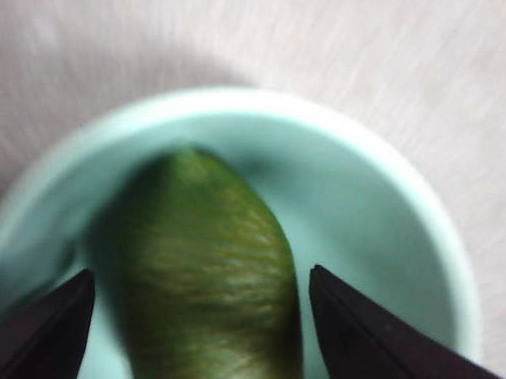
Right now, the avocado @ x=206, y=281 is 19mm from the gripper tips.
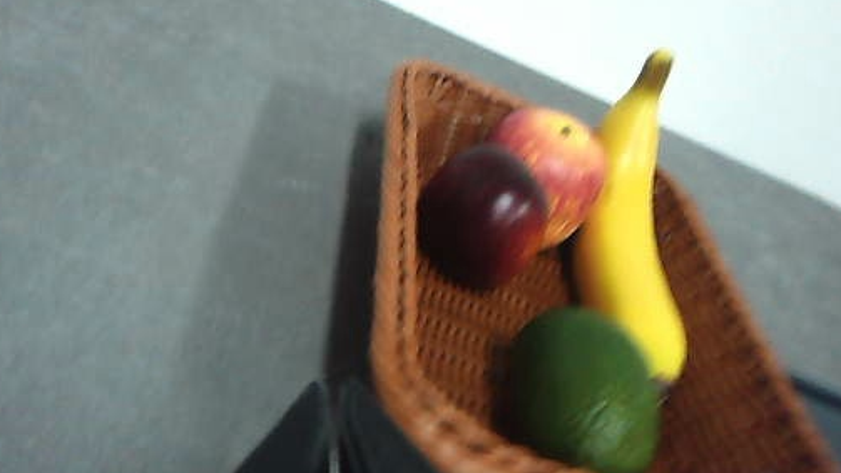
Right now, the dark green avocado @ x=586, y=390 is 182mm from the gripper tips.
